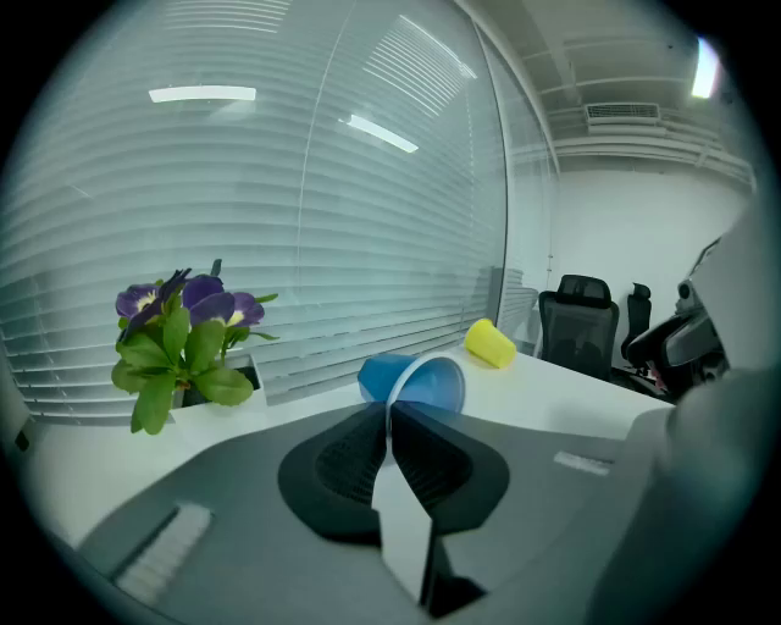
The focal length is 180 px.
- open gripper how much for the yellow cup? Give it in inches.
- 2.3 in.
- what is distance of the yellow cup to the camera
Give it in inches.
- 12.0 in.
